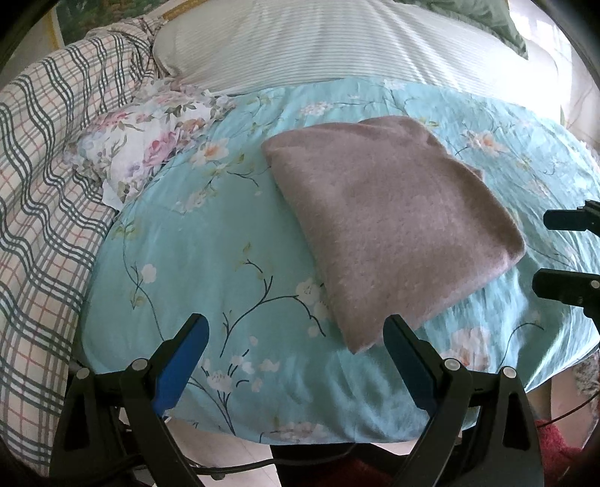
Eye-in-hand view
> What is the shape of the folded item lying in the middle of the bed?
It is roughly four-sided, with uneven edges.
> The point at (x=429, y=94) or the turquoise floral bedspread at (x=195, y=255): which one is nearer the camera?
the turquoise floral bedspread at (x=195, y=255)
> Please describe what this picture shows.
A folded mauve-brown textile item lies on a turquoise floral bedspread, with plaid and floral fabrics to the left and black gripper parts visible in the foreground.
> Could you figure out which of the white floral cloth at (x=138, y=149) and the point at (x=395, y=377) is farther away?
the white floral cloth at (x=138, y=149)
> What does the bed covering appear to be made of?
Thin woven fabric
